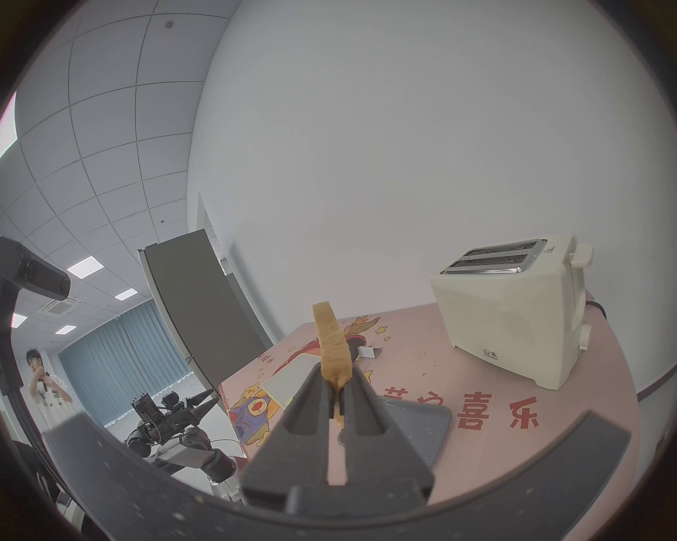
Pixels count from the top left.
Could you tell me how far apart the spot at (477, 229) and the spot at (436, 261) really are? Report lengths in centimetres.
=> Around 12.4 cm
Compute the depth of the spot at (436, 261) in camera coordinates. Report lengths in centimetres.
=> Around 41.9 cm
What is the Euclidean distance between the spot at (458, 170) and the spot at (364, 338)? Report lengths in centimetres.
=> Around 49.3 cm
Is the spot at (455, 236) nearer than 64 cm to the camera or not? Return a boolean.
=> True
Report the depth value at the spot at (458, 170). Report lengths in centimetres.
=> Around 32.9 cm
